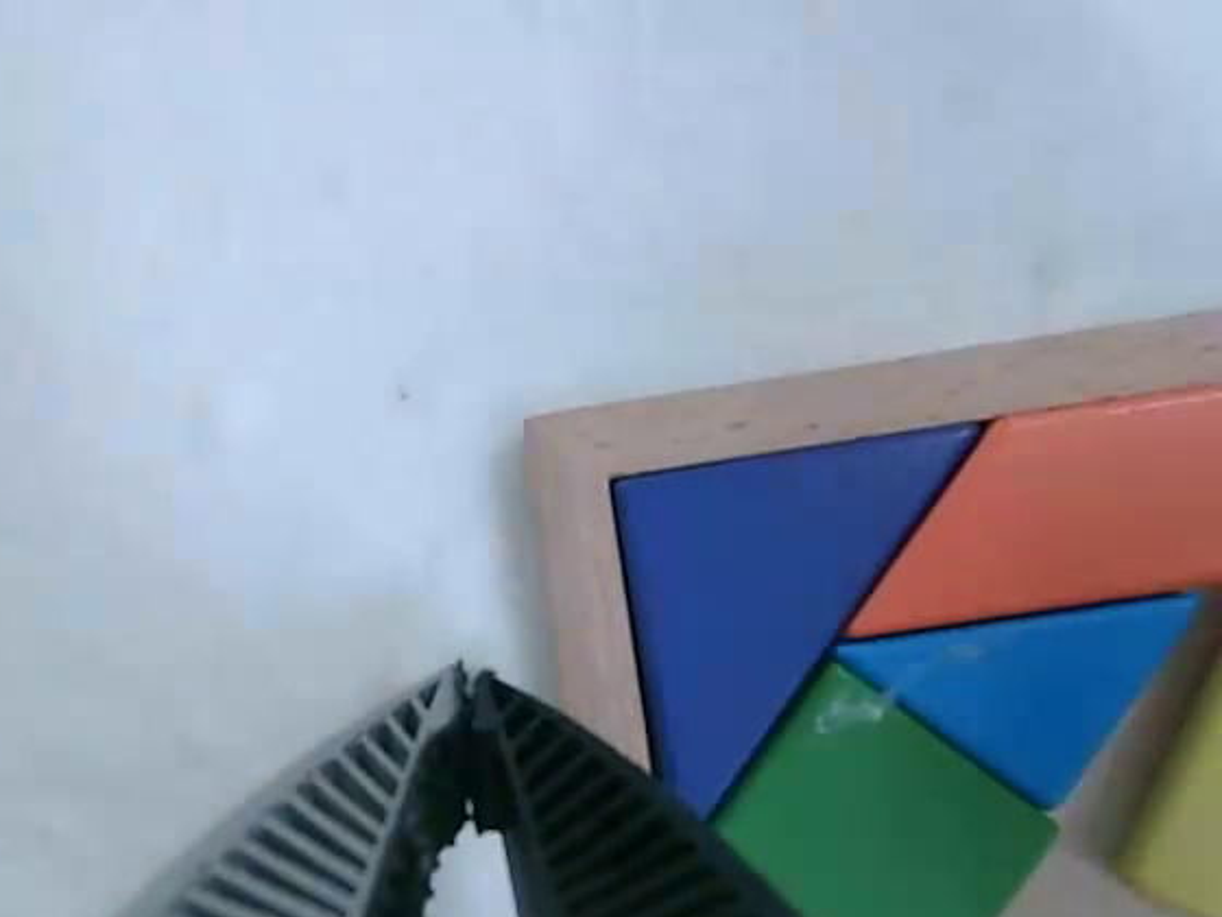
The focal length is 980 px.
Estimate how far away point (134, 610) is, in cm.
14.4
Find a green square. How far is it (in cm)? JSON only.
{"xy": [891, 837], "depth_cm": 13.3}
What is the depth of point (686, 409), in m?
0.14
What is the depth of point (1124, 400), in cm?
13.4
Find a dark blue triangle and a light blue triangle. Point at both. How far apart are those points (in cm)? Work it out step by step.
Dark blue triangle: pixel (767, 575), depth ≈ 13.4 cm
Light blue triangle: pixel (1037, 682), depth ≈ 13.2 cm
Gap across the image ≈ 3.8 cm
Depth gap = 13.4 - 13.2 = 0.2 cm
Straight-line distance = sqrt(gap across the image^2 + depth gap^2) = sqrt(3.8^2 + 0.2^2) = 3.8 cm
